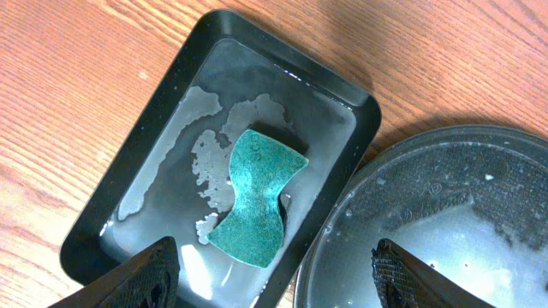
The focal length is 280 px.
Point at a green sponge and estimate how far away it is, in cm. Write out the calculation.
Position in the image: (258, 197)
Endpoints: (237, 260), (275, 139)
Span in pixels = sqrt((275 - 237)^2 + (260 - 139)^2) = 127 px
Physical span ≈ 11.5 cm
Distance from the camera = focal length * physical span / span in pixels = 280 * 11.5 / 127 = 25.4 cm
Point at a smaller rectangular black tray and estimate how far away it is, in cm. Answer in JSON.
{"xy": [155, 138], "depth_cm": 27.6}
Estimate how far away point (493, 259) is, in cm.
28.6
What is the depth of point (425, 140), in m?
0.285
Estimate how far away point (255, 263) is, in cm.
25.1
